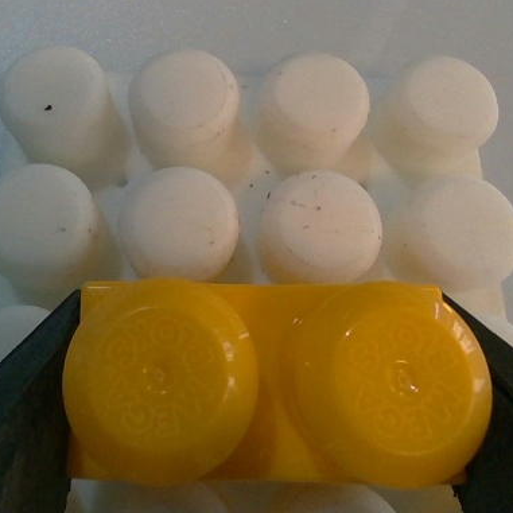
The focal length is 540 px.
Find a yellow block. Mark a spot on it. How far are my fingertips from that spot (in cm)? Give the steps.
Where the fingertips would meet: at (251, 309), depth ≈ 10.2 cm
Yellow block: at (195, 381), depth ≈ 6.8 cm
Forward = object depth - fingertip depth = 6.8 - 10.2 = -3.4 cm
Right of the fingertips ≈ -1.0 cm
Down from the fingertips ≈ 0.2 cm
Straight-line distance = √(forward² + right² + down²) = √((-3.4)² + (-1.0)² + 0.2²) = 3.5 cm
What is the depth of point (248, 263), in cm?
12.3
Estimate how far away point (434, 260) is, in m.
0.113
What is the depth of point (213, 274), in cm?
11.3
